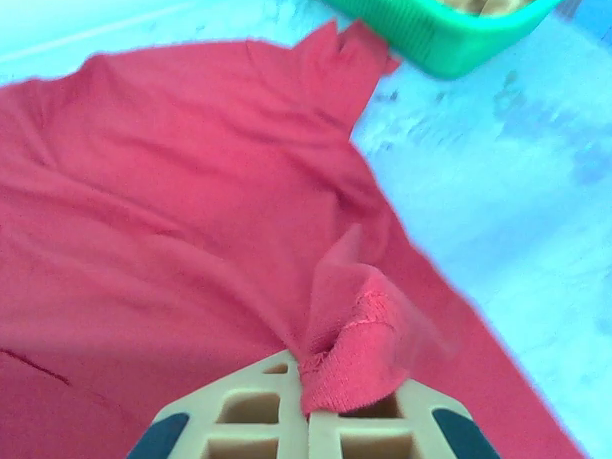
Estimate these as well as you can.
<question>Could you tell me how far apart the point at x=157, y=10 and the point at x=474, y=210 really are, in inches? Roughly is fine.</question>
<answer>about 19 in</answer>
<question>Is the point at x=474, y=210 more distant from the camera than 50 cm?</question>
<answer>no</answer>
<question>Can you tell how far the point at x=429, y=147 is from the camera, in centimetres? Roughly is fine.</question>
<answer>about 41 cm</answer>
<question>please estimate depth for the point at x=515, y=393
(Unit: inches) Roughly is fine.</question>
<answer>about 12 in</answer>
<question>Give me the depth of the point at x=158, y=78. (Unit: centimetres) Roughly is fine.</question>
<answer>about 45 cm</answer>
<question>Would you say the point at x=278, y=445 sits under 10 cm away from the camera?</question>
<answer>yes</answer>
